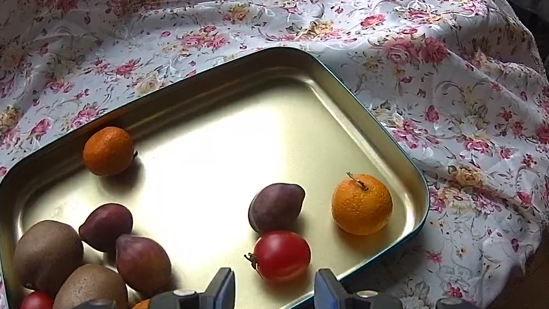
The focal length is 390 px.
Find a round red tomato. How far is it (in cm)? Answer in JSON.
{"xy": [282, 256], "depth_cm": 23.7}
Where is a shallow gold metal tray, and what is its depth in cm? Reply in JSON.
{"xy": [369, 134], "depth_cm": 29.9}
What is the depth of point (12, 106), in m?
0.344
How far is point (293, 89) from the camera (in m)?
0.341
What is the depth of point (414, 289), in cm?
24.7
